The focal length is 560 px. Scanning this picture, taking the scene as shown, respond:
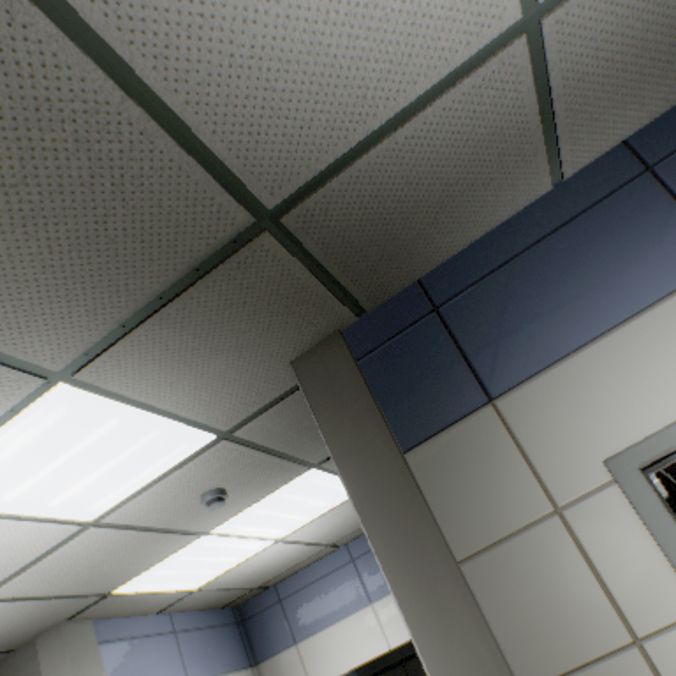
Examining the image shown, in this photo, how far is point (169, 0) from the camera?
1.42 meters

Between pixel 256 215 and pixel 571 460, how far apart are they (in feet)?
4.67

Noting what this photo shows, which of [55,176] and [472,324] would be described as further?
[472,324]

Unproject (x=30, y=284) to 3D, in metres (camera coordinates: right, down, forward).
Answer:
(-0.93, -0.14, 1.84)

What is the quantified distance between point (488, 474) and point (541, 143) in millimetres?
1279

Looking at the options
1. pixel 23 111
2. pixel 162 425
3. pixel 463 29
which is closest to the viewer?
pixel 23 111

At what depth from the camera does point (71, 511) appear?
3.01 m

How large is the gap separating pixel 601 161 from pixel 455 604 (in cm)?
190

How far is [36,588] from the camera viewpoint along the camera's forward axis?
3.62m

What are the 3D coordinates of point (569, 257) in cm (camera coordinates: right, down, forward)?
(95, -31, 232)

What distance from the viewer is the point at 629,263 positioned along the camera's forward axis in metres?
2.20

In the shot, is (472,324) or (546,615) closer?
(546,615)

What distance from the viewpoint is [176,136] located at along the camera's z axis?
5.52 ft

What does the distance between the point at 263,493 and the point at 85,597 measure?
163 cm

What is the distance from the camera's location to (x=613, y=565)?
1.81m

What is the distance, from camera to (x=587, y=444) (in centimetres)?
201

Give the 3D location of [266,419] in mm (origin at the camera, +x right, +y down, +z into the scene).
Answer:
(-379, 465, 3062)

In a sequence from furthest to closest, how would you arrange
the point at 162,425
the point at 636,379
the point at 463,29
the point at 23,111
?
the point at 162,425, the point at 636,379, the point at 463,29, the point at 23,111

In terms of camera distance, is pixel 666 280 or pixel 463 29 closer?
pixel 463 29

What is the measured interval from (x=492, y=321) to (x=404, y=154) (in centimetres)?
77

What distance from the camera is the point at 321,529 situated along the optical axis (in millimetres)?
5063

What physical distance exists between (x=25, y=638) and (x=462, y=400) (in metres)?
4.13

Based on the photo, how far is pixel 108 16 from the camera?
140 cm
